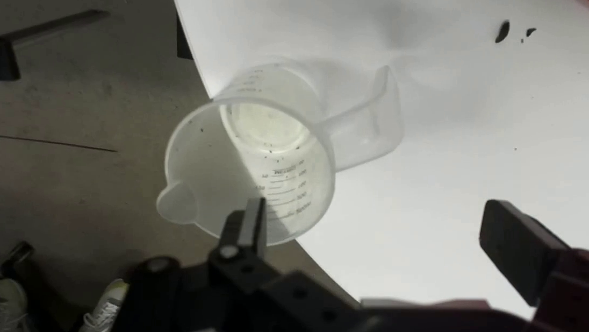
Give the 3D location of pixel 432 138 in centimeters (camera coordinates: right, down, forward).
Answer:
(9.4, -1.9, 26.7)

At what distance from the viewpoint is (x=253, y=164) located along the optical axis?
0.288 meters

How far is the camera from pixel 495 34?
231mm

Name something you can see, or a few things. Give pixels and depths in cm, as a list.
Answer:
- translucent jug (271, 153): 28.4 cm

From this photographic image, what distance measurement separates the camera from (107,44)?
1.036 m

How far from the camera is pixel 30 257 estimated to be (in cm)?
143.4

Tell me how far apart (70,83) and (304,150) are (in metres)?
1.052

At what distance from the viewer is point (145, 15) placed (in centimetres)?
99.4

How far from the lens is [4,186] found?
4.210 ft

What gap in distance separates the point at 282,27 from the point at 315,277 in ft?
4.136

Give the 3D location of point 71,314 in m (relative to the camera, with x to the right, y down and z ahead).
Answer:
(-0.885, 0.591, 1.576)

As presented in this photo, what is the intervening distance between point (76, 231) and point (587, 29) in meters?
1.494

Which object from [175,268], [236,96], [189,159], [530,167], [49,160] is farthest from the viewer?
[49,160]

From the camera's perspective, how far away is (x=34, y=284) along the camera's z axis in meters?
1.493

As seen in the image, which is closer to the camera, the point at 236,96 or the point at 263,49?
the point at 236,96

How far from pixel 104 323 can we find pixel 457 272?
127.1 cm

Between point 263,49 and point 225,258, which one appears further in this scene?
point 263,49

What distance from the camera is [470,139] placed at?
26.5 cm
